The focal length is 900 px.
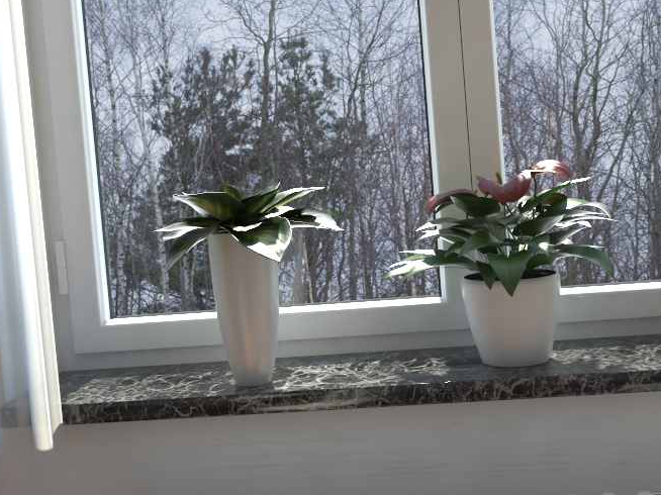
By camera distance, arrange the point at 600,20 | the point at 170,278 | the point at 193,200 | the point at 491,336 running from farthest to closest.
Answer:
the point at 170,278, the point at 600,20, the point at 491,336, the point at 193,200

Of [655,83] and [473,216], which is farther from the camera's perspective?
[655,83]

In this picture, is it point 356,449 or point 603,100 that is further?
point 603,100

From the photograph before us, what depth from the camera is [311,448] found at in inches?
53.6

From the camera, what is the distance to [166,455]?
1.38 metres

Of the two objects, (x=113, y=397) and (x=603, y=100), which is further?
(x=603, y=100)

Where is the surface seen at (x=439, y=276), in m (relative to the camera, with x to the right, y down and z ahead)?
(0.19, 0.05, 1.58)

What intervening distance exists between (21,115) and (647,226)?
1036mm

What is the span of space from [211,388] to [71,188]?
0.47 meters

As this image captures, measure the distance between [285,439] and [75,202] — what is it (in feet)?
1.89

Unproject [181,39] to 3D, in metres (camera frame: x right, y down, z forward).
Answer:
(-0.27, -0.37, 1.58)

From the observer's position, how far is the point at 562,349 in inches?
57.8

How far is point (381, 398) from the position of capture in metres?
1.31

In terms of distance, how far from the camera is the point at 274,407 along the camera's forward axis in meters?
1.33

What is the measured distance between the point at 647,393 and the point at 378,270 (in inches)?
19.6

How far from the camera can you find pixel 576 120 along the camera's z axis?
1.54 metres

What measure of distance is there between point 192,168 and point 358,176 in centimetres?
30

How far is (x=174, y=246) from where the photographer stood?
1.33m

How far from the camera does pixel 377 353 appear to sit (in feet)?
5.11

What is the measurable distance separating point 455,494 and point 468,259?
0.35 m

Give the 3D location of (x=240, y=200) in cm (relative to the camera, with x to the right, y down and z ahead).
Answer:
(-14, -7, 134)

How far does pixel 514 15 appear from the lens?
1.53 meters

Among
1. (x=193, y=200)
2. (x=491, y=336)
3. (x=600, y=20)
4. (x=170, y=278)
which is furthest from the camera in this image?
(x=170, y=278)
